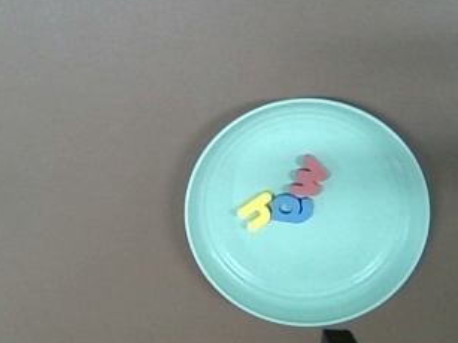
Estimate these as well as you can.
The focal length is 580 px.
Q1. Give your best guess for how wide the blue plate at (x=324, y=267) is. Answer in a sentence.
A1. To fit around the blue plate at (x=324, y=267), the fingers should spread 0.198 m.

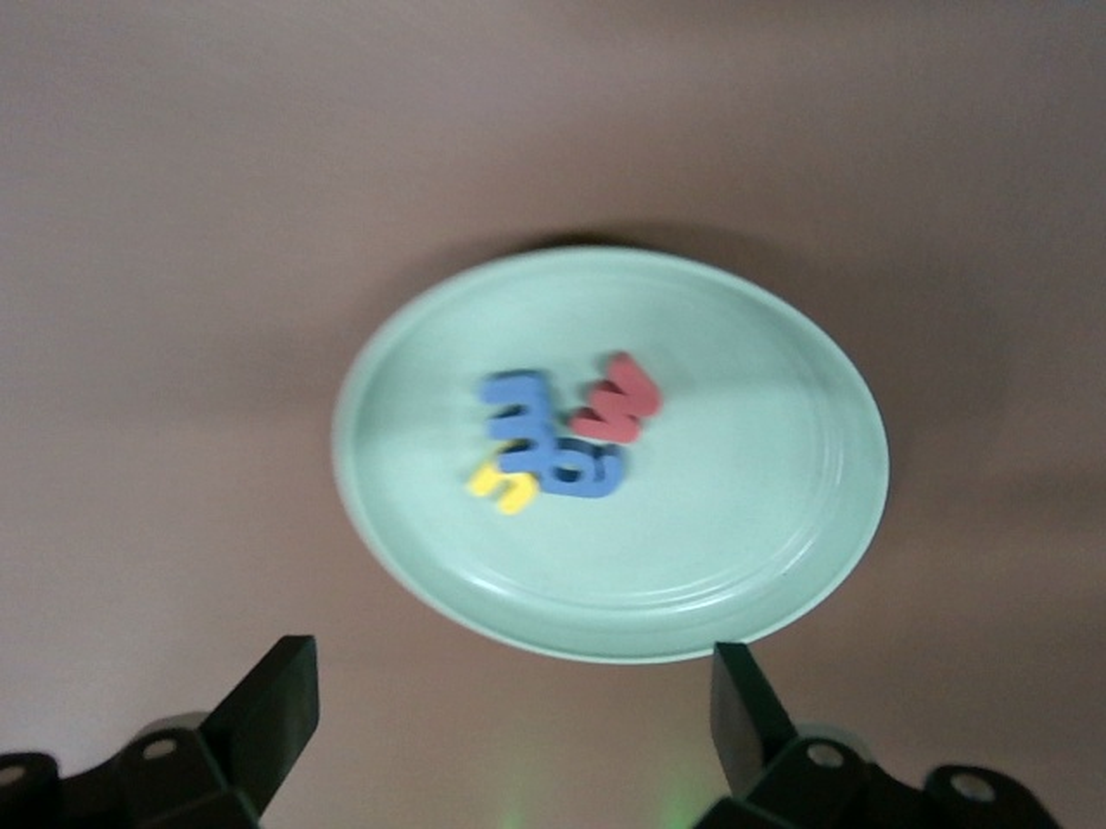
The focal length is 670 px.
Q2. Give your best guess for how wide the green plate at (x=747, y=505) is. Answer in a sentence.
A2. To fit around the green plate at (x=747, y=505), the fingers should spread 0.194 m.

